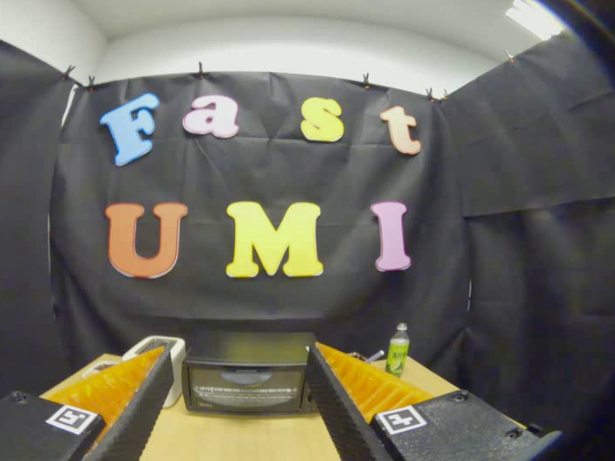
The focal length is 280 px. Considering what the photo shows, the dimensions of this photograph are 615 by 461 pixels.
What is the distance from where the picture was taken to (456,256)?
1.147m

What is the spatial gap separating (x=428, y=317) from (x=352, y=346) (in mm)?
363

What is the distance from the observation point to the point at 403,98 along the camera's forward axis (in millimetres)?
1316

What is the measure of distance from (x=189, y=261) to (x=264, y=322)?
0.350 meters

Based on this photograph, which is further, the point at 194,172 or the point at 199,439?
the point at 194,172

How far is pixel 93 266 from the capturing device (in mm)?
782

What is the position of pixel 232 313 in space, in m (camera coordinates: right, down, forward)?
(-0.239, 0.316, 0.881)

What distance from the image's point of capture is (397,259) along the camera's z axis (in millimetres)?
1082

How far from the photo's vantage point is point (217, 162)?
1.020 metres

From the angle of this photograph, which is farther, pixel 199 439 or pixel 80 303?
pixel 80 303

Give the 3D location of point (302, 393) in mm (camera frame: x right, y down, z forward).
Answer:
(9, 398, 517)

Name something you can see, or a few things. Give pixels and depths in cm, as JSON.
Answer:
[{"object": "matching marker", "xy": [401, 421], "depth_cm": 6.5}, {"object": "small bottle", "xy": [397, 350], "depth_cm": 72.7}, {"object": "toaster oven", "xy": [248, 374], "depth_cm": 48.9}, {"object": "square black-and-white marker", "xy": [71, 418], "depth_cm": 4.2}, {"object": "white appliance", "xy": [178, 347], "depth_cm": 60.9}]

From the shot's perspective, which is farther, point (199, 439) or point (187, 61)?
point (187, 61)

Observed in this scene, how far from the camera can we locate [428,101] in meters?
1.351

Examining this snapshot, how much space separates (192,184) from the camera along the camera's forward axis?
97.7 cm

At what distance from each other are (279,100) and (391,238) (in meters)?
0.812

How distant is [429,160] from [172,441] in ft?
4.862

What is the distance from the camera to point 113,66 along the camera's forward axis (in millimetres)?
1024
